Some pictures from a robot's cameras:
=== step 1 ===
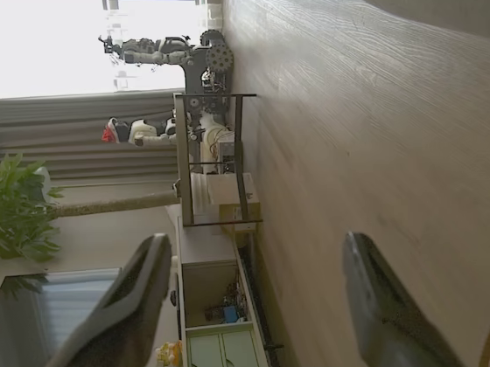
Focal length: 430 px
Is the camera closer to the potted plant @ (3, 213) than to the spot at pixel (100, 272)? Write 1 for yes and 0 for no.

0

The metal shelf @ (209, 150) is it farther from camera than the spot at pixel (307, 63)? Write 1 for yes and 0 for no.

1

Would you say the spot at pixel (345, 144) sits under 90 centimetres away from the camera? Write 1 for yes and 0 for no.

0

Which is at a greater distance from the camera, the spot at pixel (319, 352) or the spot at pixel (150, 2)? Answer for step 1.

the spot at pixel (150, 2)

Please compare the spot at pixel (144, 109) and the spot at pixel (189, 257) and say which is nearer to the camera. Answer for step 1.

the spot at pixel (189, 257)

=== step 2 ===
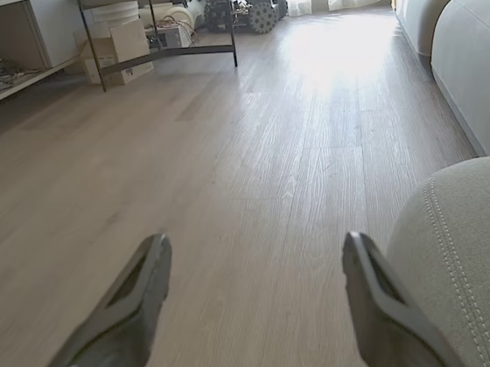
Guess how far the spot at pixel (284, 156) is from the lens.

137 centimetres

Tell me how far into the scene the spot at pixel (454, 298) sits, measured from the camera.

34 centimetres

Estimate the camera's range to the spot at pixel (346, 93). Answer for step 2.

179 centimetres

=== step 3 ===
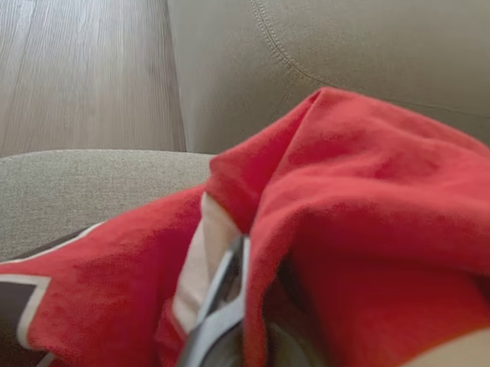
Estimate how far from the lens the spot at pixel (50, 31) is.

92 centimetres

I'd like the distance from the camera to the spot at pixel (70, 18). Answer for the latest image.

96 centimetres

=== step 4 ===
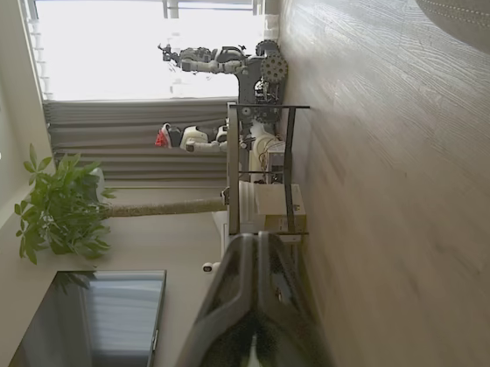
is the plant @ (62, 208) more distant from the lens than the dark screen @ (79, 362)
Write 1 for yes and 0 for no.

1

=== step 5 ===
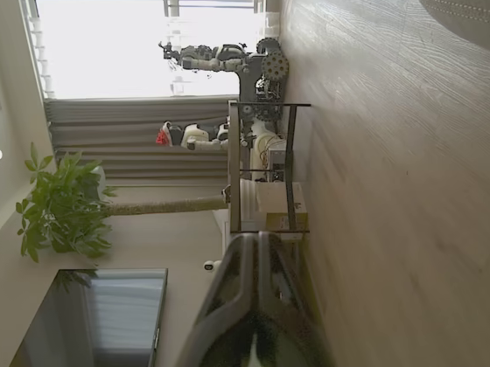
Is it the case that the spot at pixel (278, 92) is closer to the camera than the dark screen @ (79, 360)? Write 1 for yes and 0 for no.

0

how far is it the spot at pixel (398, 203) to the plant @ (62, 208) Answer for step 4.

327 centimetres

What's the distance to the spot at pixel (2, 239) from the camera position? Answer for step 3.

23 centimetres

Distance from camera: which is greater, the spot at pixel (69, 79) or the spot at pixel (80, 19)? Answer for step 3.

the spot at pixel (80, 19)

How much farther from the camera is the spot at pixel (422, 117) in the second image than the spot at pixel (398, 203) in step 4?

23 centimetres

